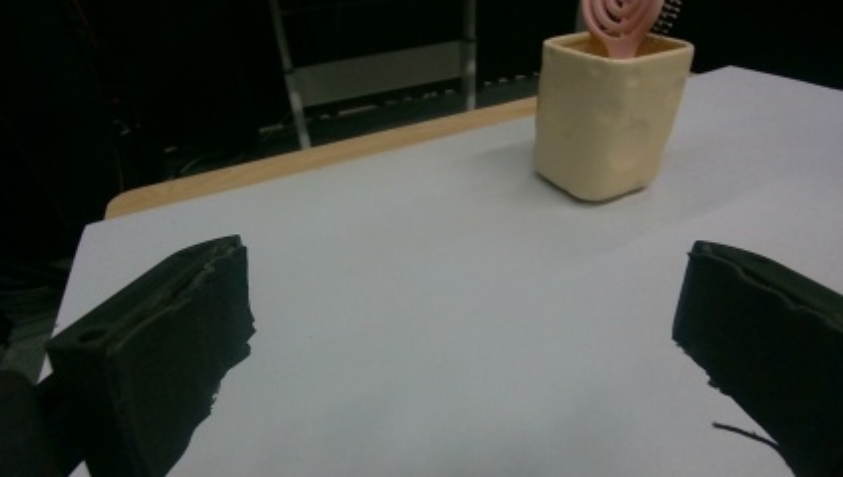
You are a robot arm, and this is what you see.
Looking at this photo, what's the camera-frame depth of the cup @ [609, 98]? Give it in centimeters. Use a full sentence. The distance between the lens and the cup @ [609, 98] is 28 centimeters.
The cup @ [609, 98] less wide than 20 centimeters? Yes.
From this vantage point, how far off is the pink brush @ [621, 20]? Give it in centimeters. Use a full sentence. The camera is separated from the pink brush @ [621, 20] by 31 centimeters.
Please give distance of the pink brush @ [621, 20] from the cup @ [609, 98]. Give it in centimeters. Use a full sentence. distance from the pink brush @ [621, 20] to the cup @ [609, 98] is roughly 8 centimeters
